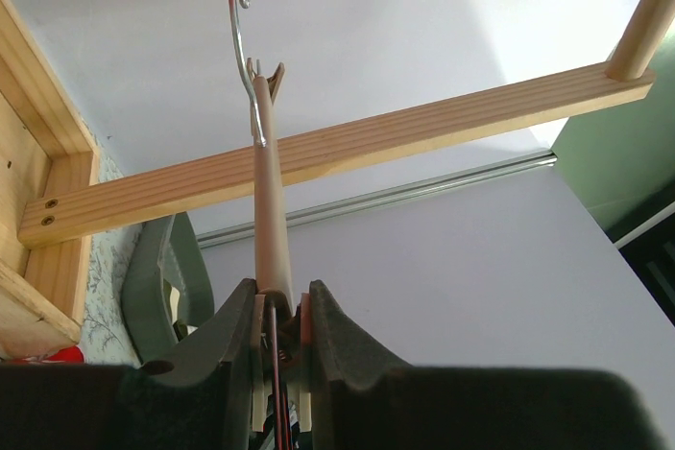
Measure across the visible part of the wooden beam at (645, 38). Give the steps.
Real size ≈ 2.7 cm
Edges: (627, 28), (658, 45)
Apparent size = √((658 − 627)² + (45 − 28)²) = 35 px
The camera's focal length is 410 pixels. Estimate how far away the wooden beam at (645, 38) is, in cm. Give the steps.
Depth = focal length × real size / apparent size = 410 × 2.7 / 35 = 31.6 cm
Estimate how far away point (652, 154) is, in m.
1.44
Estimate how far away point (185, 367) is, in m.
0.07
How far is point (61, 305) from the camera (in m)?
0.31
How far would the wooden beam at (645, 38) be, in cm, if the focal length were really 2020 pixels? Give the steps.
Depth = focal length × real size / apparent size = 2020 × 2.7 / 35 = 155.8 cm
